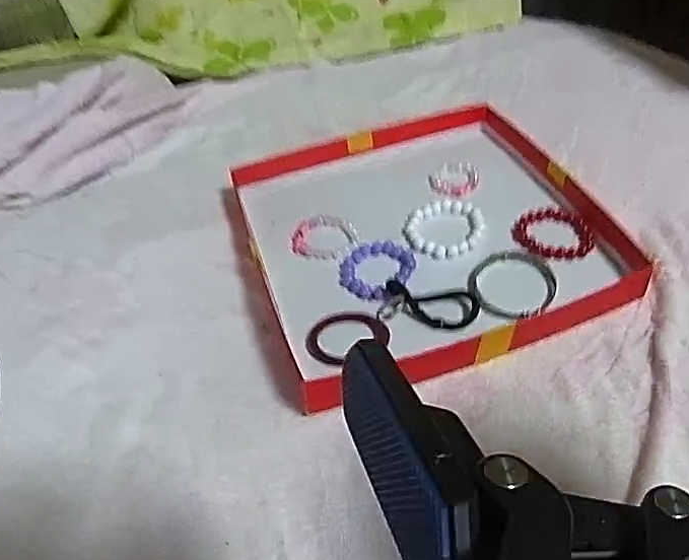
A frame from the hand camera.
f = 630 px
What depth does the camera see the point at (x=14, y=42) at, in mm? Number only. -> 987
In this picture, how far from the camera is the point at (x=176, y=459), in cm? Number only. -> 36.7
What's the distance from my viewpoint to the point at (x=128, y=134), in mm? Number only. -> 682
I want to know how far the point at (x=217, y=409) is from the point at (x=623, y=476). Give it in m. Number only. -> 0.261
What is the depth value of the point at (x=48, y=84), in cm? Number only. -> 66.4
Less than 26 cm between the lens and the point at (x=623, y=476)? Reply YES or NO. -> NO
